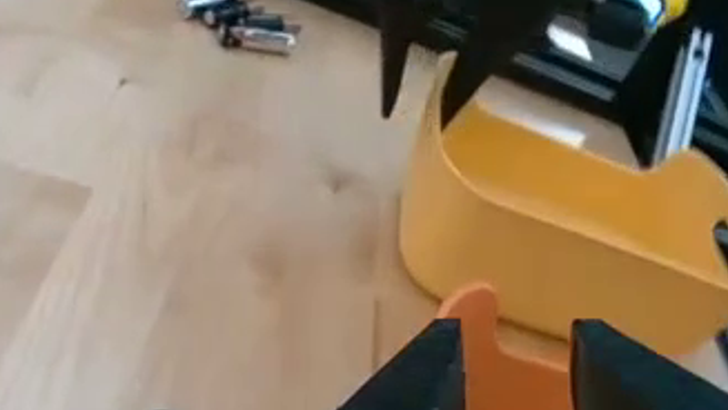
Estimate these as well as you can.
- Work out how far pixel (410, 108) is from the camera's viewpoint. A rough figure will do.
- About 52cm from the camera.
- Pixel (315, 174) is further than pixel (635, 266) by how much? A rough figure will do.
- by 8cm
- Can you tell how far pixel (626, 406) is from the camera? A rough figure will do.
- 8cm from the camera.
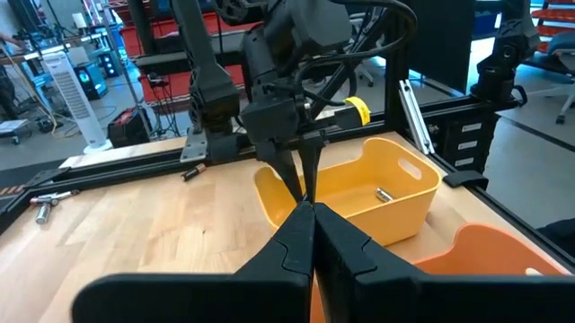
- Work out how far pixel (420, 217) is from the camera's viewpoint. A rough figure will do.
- About 33cm from the camera.
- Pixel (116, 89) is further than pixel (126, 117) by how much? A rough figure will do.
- by 200cm
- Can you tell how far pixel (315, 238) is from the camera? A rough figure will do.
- 8cm from the camera.
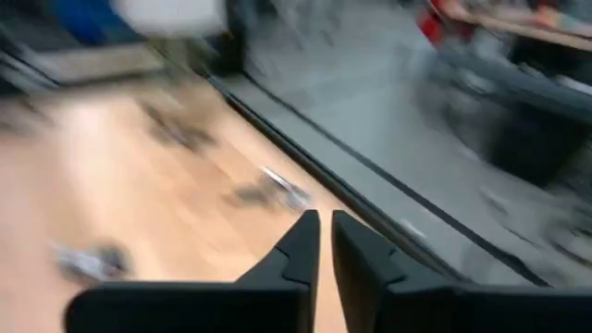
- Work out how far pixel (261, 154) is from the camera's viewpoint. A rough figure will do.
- About 48cm from the camera.
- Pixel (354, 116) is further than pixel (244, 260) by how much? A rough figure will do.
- by 179cm
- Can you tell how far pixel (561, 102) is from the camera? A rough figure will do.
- 165cm from the camera.
